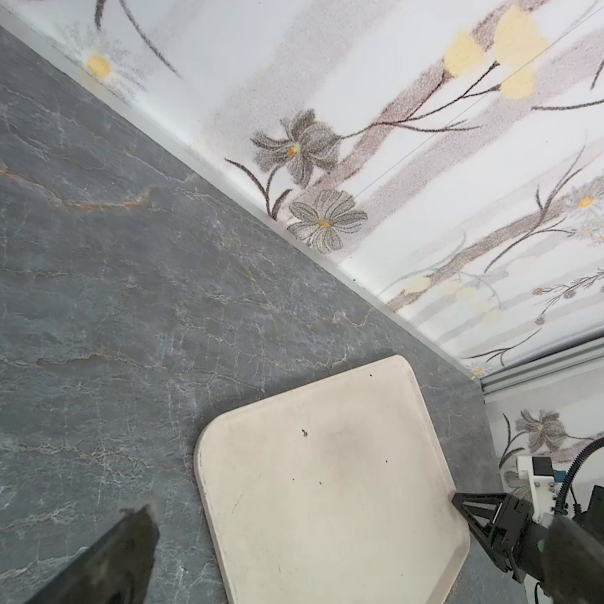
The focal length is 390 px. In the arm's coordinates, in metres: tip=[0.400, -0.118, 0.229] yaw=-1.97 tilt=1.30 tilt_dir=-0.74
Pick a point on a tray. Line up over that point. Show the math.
Tray: at (333, 507)
Going straight down, the gripper lands at: (19, 595)
Gap right in the picture ≈ 0.234 m
Gap up in the picture ≈ 0.079 m
Picture right, in the arm's axes = (cos(yaw), sin(yaw)) = (cos(-1.97), sin(-1.97)) = (-0.389, -0.921)
Picture up, in the arm's axes = (-sin(yaw), cos(yaw)) = (0.921, -0.389)
Move = gap right × picture right + gap up × picture up = 0.234 × (-0.389, -0.921) + 0.079 × (0.921, -0.389) = (-0.018, -0.246) m
New position = tip + move = (0.400, -0.118) + (-0.018, -0.246) = (0.382, -0.364) m
Distance to move = √((-0.018)² + (-0.246)²) = 0.247 m
Lined up to begin with (within 0.02 m)? 0.247 ≥ 0.02, so no
